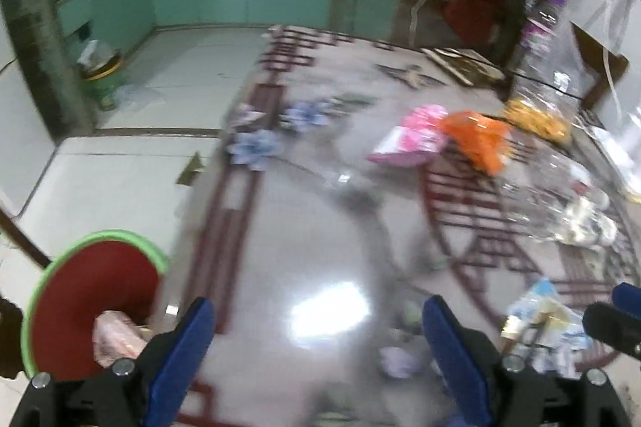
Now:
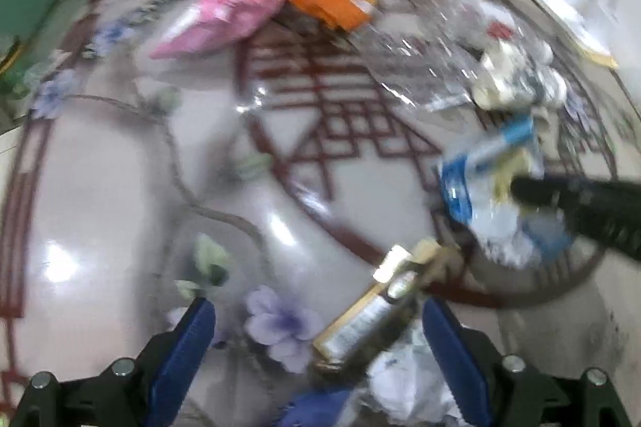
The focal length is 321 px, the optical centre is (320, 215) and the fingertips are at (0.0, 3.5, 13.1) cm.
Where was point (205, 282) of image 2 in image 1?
[409, 332]
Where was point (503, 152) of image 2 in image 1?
[574, 276]
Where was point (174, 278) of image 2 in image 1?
[388, 326]
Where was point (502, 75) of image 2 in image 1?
[578, 221]
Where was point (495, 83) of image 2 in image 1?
[573, 227]
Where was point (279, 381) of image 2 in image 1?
[448, 401]
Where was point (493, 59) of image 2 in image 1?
[574, 209]
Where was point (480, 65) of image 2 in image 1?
[565, 212]
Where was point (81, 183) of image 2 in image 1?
[302, 238]
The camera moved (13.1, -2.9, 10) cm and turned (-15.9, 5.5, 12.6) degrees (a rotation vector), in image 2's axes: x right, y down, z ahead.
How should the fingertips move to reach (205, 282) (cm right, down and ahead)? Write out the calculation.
In image 1: (409, 332)
Lens distortion: too large to triangulate
Depth ≈ 17.8 cm
Right of the camera ≈ -6.8 cm
Down from the camera ≈ 3.9 cm
From the fingertips = (right, down, depth) - fingertips = (-6.8, 3.9, 17.8) - (0.0, 3.5, 13.1) = (-6.8, 0.4, 4.7) cm
Is that point where the fingertips would close? no
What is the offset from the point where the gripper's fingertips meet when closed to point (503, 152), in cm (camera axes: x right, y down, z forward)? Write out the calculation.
In image 1: (574, 276)
Lens distortion: too large to triangulate
Depth ≈ 17.6 cm
Right of the camera ≈ 11.6 cm
Down from the camera ≈ -4.0 cm
From the fingertips = (right, down, depth) - fingertips = (11.6, -4.0, 17.6) - (0.0, 3.5, 13.1) = (11.6, -7.5, 4.5) cm
Is that point where the fingertips would close? no
